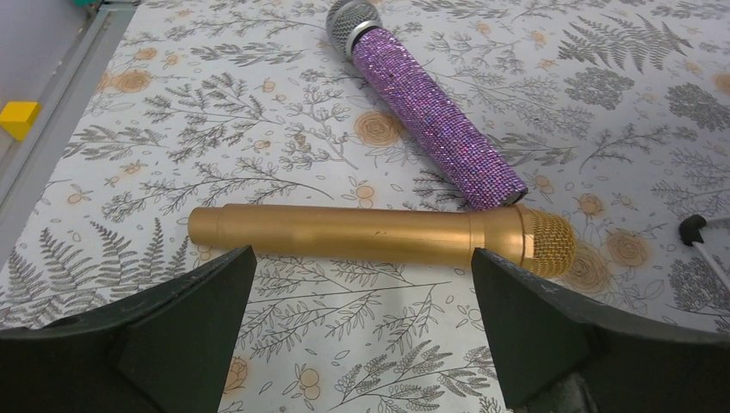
Query: What's the approach distance from the fingertips to the gold microphone at (386, 236), in inches? Format: JSON
Result: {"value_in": 1.9}
Query: What about the purple glitter microphone at (452, 141), within 2.9 inches of the jaw tips? Format: JSON
Result: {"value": false}
Query: Is the gold microphone at (386, 236) to your left, gripper-wise? Format: JSON
Result: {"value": false}
